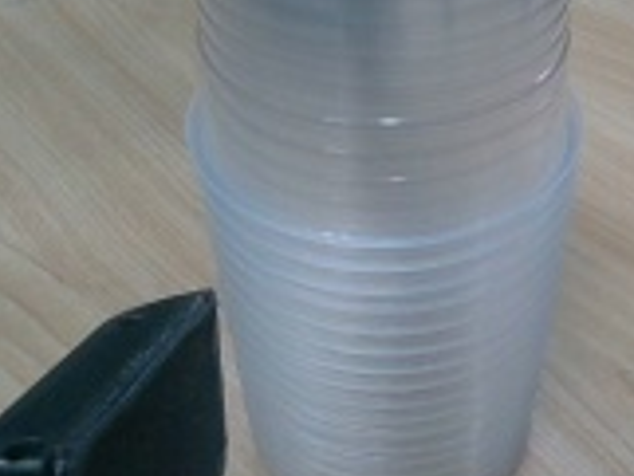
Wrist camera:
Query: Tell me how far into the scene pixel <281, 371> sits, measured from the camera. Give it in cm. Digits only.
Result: 16.5
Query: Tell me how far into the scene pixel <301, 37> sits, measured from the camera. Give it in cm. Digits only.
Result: 12.1
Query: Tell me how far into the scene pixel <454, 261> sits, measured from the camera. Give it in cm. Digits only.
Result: 13.8
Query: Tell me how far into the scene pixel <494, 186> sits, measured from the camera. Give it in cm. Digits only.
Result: 13.2
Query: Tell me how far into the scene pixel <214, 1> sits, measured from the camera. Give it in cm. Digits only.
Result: 13.4
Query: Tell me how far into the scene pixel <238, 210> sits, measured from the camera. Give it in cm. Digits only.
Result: 14.8
